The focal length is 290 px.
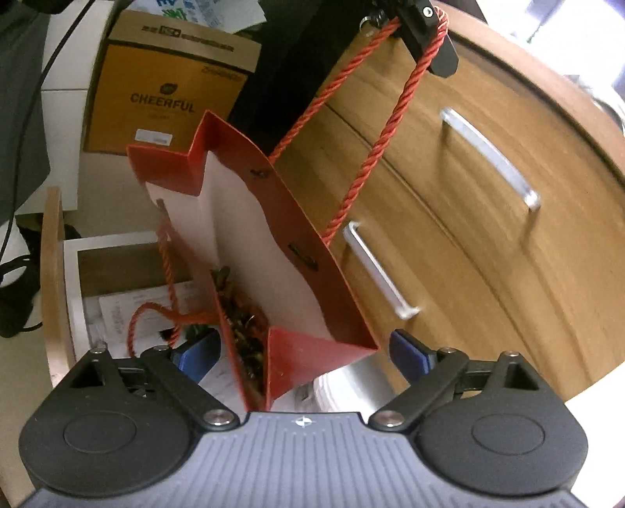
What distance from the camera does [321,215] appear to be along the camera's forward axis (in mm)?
324

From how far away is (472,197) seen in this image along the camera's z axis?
0.200 metres

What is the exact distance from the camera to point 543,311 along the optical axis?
161mm

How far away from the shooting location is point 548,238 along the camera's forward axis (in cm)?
15.6

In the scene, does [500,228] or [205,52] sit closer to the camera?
[500,228]

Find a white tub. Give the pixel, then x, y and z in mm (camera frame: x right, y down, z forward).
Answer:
[335, 386], at (43, 137, 319)

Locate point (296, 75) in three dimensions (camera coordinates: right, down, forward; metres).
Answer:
(-0.009, -0.711, 0.925)

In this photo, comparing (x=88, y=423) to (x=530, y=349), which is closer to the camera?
(x=88, y=423)

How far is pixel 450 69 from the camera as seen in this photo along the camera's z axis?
4.30 inches

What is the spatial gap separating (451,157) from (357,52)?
166 mm

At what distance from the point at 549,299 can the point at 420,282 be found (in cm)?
11.7

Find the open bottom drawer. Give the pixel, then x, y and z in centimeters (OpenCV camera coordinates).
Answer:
(70, 273), at (-23.6, 0.7, 23.7)

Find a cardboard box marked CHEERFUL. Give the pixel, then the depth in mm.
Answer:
(164, 86), 626 mm

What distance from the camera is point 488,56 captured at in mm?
158

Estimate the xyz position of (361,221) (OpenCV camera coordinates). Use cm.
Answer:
(6.2, -4.6, 28.6)

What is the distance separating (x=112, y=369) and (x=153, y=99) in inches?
32.80

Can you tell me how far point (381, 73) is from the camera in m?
0.242

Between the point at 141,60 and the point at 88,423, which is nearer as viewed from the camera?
the point at 88,423

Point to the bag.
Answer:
[273, 250]

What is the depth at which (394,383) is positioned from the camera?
271mm

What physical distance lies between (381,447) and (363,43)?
1.142 ft
